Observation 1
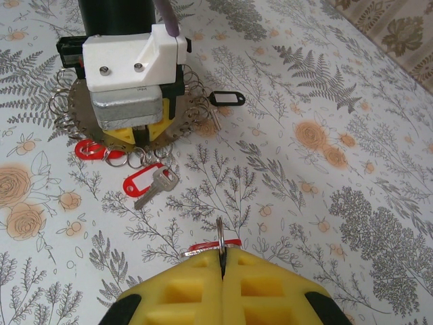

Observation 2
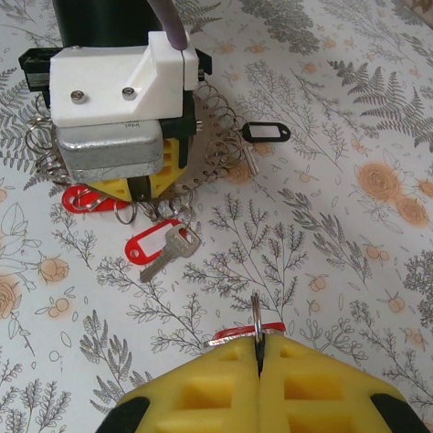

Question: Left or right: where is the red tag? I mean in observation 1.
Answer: Left.

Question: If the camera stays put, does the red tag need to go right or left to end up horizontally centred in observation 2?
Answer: Right.

